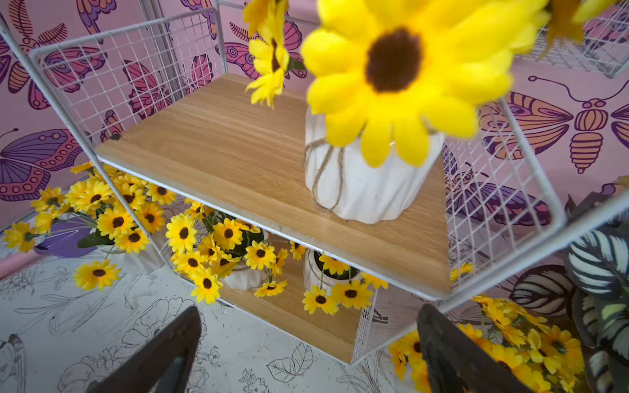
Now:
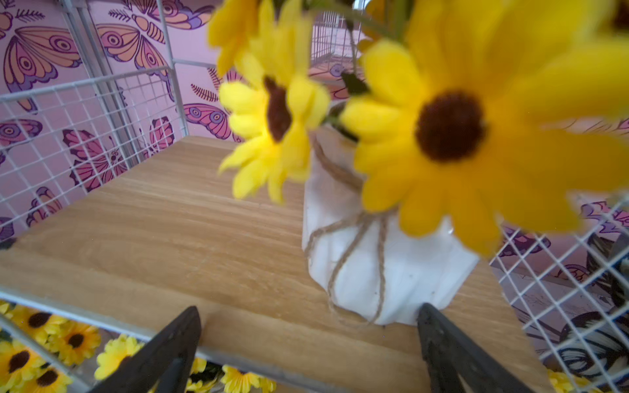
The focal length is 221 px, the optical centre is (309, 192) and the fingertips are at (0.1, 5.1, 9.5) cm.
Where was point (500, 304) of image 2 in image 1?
[438, 219]
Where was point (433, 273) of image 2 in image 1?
[375, 179]
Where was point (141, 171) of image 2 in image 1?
[193, 99]
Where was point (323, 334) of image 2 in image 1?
[308, 213]
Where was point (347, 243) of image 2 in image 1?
[324, 156]
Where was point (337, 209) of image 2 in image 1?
[321, 131]
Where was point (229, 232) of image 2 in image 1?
[255, 149]
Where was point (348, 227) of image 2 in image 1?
[324, 144]
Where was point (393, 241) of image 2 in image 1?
[349, 154]
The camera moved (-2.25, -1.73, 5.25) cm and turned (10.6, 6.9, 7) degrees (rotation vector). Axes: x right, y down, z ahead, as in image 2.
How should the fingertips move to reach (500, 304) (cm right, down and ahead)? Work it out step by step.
Match in image 1: (438, 219)
Lens distortion: small
Without the rotation = (438, 219) rotated by (-10.6, -6.9, -7) degrees = (413, 245)
Parallax in x = 413 - 500 = -87 px
Pixels from centre = 413 - 309 = 104 px
Depth = (focal length * move right - pixels from centre * move ahead) / parallax = (221 * (-2.25) - 104 * 5.25) / (-87) = (-497.25 - 546) / (-87) = -1043.25 / (-87) = 12.0 cm
Right of the camera: about 10.4 cm
Down from the camera: about 5.7 cm
From the fingertips = (right, down, depth) - fingertips = (10.4, 5.7, 12.0) - (0.1, 5.1, 9.5) = (10.3, 0.6, 2.5) cm
Is that point where the fingertips would close? no
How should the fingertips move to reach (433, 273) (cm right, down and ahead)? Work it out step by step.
Match in image 1: (375, 179)
Lens distortion: small
Without the rotation = (375, 179) rotated by (-10.6, -6.9, -7) degrees = (348, 214)
Parallax in x = 348 - 433 = -85 px
Pixels from centre = 348 - 309 = 39 px
Depth = (focal length * move right - pixels from centre * move ahead) / parallax = (221 * (-2.25) - 39 * 5.25) / (-85) = (-497.25 - 204.75) / (-85) = -702 / (-85) = 8.3 cm
Right of the camera: about 4.6 cm
Down from the camera: about 2.8 cm
From the fingertips = (right, down, depth) - fingertips = (4.6, 2.8, 8.3) - (0.1, 5.1, 9.5) = (4.5, -2.3, -1.2) cm
Is that point where the fingertips would close? no
